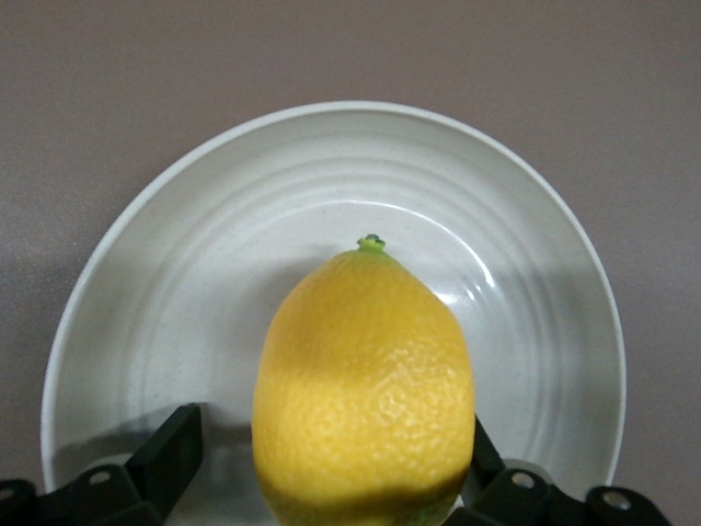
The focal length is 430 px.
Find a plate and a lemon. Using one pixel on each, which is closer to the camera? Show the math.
Plate: pixel (183, 284), depth ≈ 13.8 cm
Lemon: pixel (364, 424), depth ≈ 9.7 cm
Comparison: 9.7 < 13.8
Closer: lemon
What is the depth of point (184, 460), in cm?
13.5
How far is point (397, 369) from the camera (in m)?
0.100
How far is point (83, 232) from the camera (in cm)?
14.0
